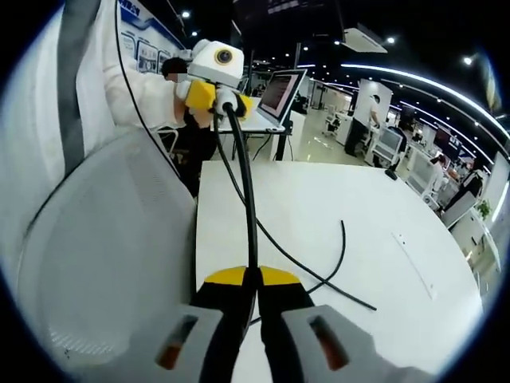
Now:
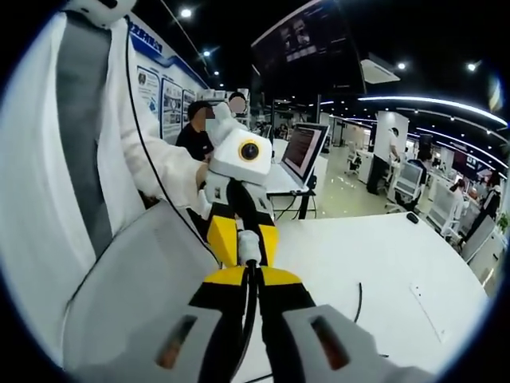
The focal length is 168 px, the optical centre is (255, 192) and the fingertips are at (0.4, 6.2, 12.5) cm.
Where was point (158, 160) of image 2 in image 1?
[135, 83]
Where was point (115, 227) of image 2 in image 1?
[88, 146]
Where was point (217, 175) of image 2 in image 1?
[194, 76]
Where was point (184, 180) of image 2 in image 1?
[161, 97]
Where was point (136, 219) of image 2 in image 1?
[109, 142]
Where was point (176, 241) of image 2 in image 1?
[149, 169]
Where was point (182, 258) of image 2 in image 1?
[154, 188]
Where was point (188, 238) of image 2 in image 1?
[161, 169]
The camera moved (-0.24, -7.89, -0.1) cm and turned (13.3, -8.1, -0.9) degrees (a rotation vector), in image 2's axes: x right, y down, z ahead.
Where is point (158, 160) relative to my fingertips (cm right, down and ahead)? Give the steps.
Match in image 1: (135, 83)
Lens distortion: too large to triangulate
Depth ≈ 26.1 cm
Right of the camera ≈ -17.3 cm
Down from the camera ≈ -5.7 cm
Offset = (right, down, depth) − fingertips = (-17.3, -5.7, 26.1) − (0.4, 6.2, 12.5) = (-17.7, -11.9, 13.6) cm
Between the fingers? no
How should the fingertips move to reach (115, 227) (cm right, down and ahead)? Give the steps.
Match in image 1: (88, 146)
Lens distortion: too large to triangulate
Depth ≈ 18.0 cm
Right of the camera ≈ -20.7 cm
Down from the camera ≈ 5.1 cm
Offset = (right, down, depth) − fingertips = (-20.7, 5.1, 18.0) − (0.4, 6.2, 12.5) = (-21.1, -1.1, 5.5) cm
Between the fingers? no
